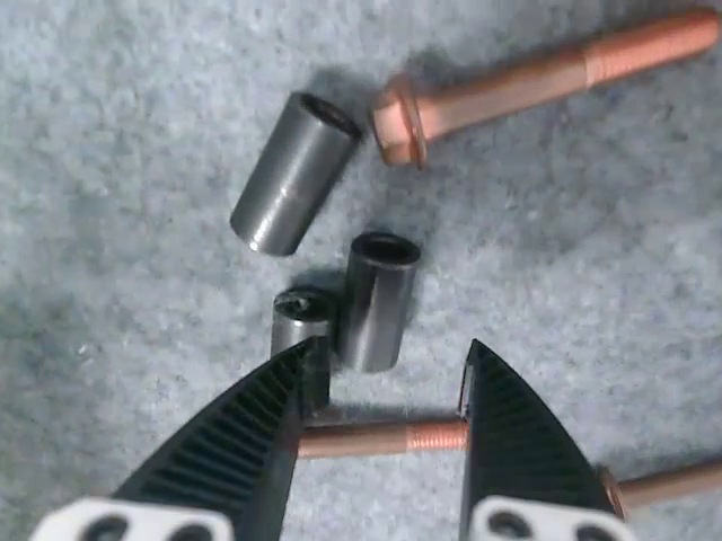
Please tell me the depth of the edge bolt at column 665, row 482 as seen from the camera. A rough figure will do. 17 centimeters, roughly.
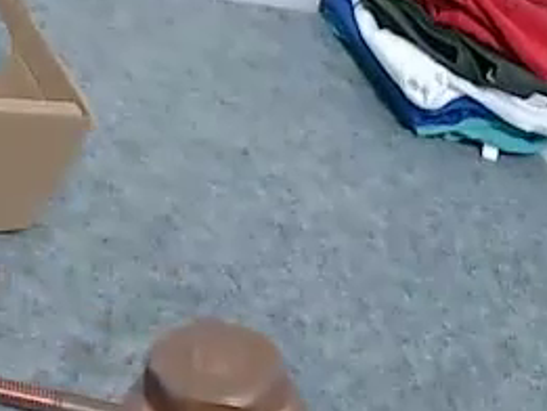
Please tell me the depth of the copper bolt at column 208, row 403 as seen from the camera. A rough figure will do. 11 centimeters, roughly.
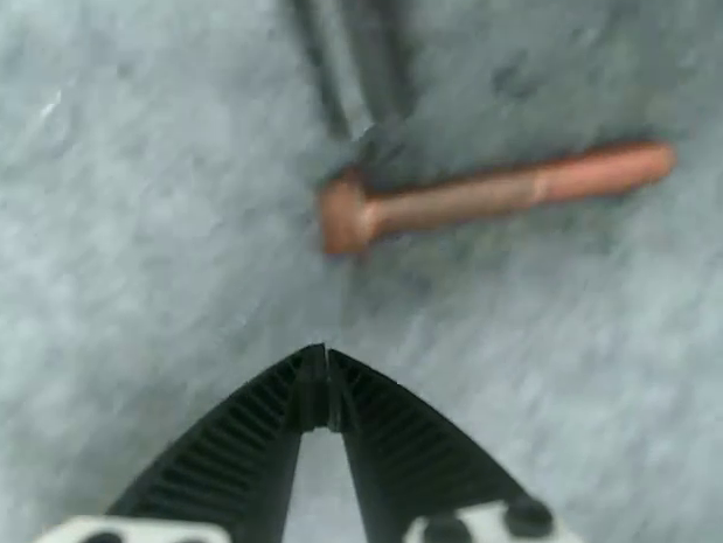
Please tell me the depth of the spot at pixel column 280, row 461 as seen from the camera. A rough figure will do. 10 centimeters, roughly.
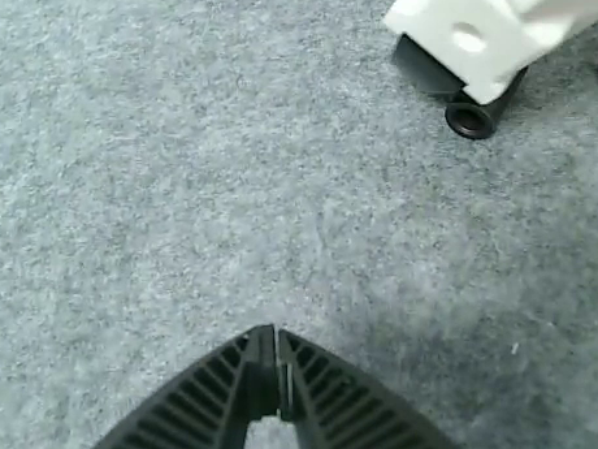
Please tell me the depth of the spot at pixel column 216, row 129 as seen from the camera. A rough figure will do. 19 centimeters, roughly.
